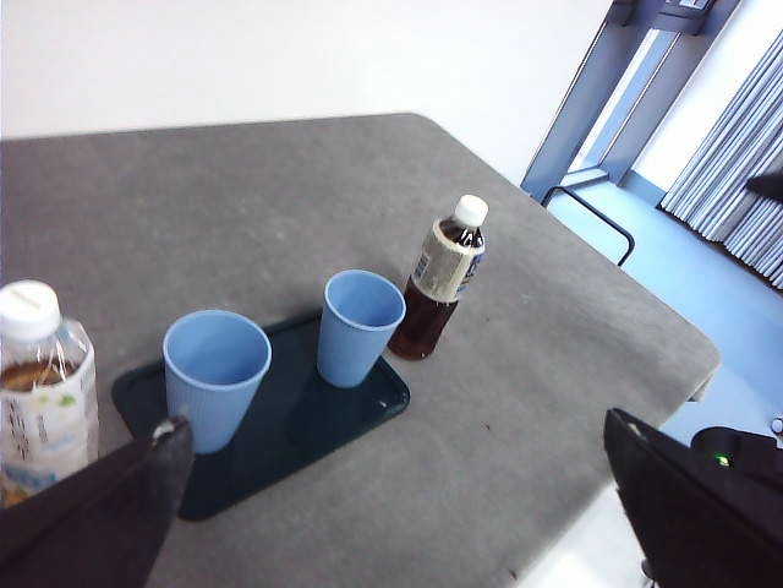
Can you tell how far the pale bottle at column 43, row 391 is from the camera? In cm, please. Approximately 31.6 cm
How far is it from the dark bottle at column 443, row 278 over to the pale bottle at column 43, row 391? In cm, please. Approximately 36.5 cm
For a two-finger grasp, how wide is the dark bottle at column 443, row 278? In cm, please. Approximately 5.7 cm
